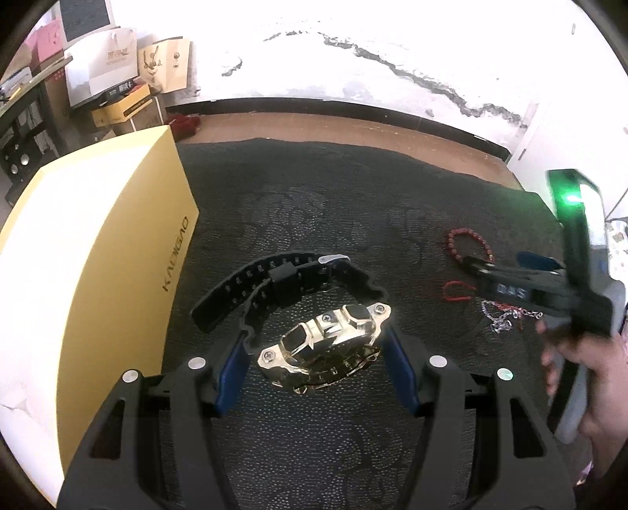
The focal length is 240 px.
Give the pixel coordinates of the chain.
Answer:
(506,318)

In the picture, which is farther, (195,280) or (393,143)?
(393,143)

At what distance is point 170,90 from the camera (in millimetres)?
952

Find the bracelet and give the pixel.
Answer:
(469, 243)

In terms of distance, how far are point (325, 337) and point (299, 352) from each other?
0.035ft

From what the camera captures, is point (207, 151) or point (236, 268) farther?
point (207, 151)

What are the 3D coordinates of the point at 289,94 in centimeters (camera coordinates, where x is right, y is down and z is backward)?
(-14.6, -94.4, -120.2)

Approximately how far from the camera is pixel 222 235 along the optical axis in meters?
0.226

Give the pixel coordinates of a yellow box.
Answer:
(90, 255)

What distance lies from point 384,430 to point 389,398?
1.07 inches

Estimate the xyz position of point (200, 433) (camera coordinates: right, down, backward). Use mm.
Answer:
(-30, 47, -44)

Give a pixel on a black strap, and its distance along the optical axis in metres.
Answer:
(283,283), 0.116 metres

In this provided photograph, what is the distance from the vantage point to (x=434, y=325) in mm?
190

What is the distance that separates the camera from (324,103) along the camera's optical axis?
4.057 ft

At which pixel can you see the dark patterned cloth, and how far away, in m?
(334, 204), 0.258 m

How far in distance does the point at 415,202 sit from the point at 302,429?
0.879 ft

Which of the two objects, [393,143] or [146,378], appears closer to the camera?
[146,378]

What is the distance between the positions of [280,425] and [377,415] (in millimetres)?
72

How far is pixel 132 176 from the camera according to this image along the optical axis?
0.376ft

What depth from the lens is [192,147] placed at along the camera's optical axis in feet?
1.029

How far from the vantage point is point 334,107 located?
4.121 ft

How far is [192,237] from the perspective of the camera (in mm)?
221

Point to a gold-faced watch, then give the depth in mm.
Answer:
[330, 345], 81 mm
